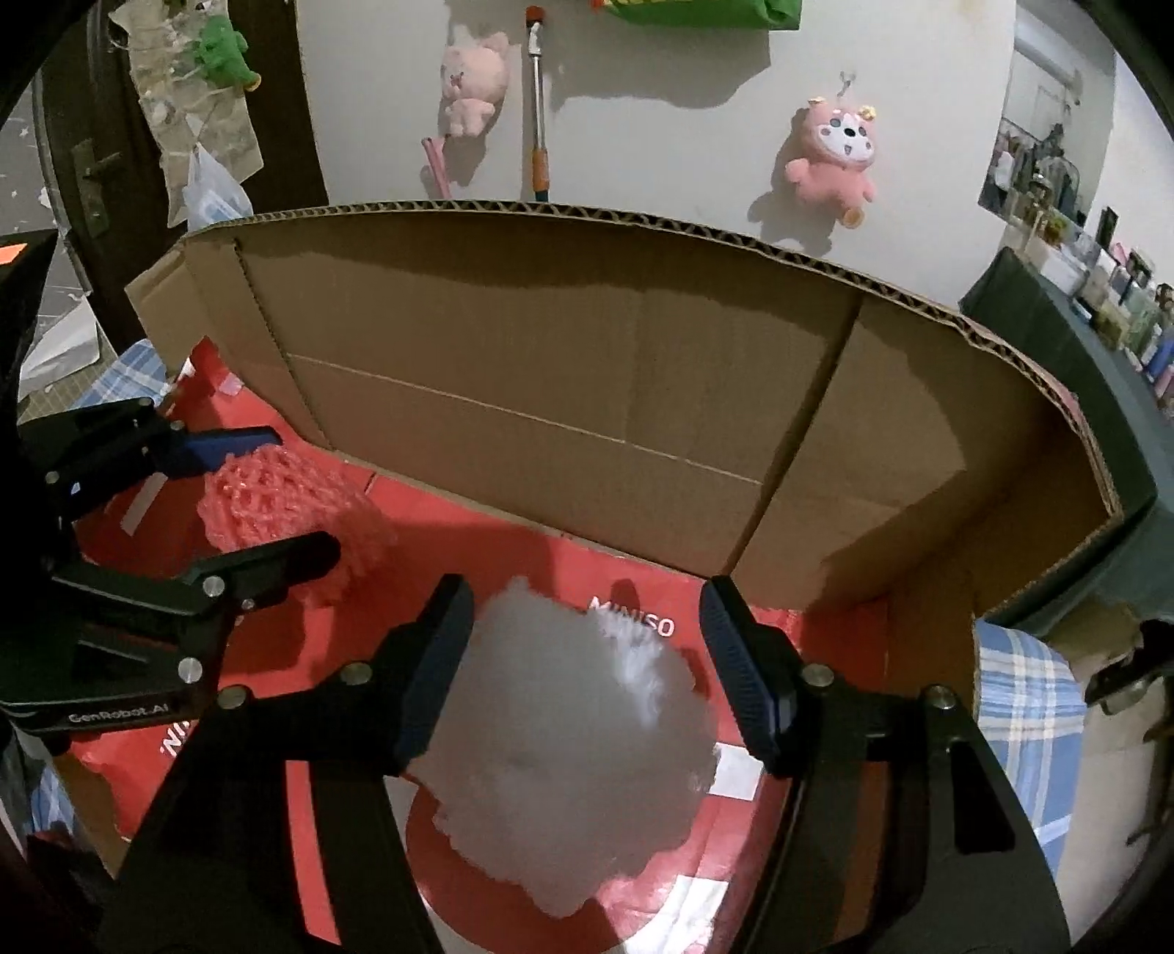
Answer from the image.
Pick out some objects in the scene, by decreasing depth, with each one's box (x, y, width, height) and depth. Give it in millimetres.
- pink plush toy: [785, 98, 91, 131], 542 mm
- cardboard box: [128, 203, 993, 498], 114 mm

